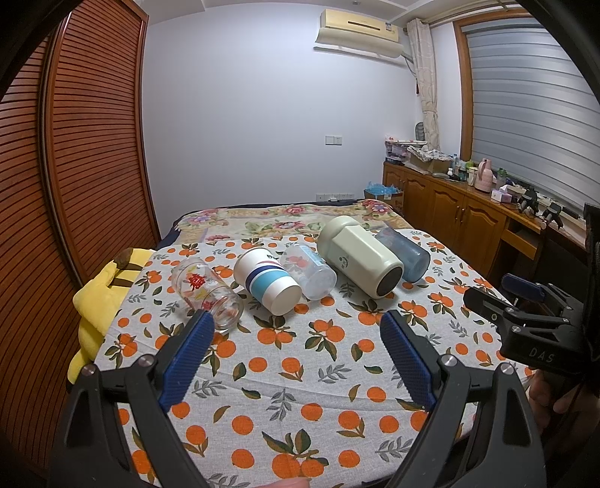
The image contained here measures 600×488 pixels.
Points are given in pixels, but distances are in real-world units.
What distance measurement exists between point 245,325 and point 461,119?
7.607ft

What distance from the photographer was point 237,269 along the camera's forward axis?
0.320m

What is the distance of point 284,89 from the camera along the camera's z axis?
69.17 inches

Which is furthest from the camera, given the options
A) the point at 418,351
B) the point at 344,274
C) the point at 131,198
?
the point at 131,198

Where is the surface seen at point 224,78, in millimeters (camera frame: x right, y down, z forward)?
(-671, -1551, 1594)

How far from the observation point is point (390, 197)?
1.955 metres

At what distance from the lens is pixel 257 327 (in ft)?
0.928

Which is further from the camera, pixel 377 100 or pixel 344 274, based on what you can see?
pixel 377 100

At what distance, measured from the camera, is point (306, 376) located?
221 millimetres

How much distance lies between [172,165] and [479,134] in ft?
9.423

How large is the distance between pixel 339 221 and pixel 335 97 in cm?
208.3

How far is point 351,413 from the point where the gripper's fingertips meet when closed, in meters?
0.144

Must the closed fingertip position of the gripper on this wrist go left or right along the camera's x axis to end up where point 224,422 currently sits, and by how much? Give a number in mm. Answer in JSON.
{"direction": "left", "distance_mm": 70}

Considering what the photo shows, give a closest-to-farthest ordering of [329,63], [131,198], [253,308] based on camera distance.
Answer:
[253,308] < [131,198] < [329,63]

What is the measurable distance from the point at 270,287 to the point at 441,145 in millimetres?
2361

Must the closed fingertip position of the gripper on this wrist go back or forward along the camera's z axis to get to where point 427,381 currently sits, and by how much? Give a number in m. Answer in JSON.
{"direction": "back", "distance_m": 0.070}

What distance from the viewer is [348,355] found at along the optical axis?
24.4 cm

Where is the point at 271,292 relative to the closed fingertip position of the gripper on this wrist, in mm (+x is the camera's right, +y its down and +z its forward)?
(-33, 19, 149)

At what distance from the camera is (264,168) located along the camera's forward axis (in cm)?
210.2

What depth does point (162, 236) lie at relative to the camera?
2.177m

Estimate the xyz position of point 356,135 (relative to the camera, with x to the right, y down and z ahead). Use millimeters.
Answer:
(593, -1155, 2094)

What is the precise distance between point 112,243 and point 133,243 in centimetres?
18.4

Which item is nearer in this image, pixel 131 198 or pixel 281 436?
pixel 281 436

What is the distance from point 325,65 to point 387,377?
241.5cm

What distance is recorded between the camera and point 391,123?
207.0cm

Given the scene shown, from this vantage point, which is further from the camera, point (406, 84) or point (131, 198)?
point (406, 84)

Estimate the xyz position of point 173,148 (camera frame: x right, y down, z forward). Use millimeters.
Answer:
(-1189, -961, 1806)
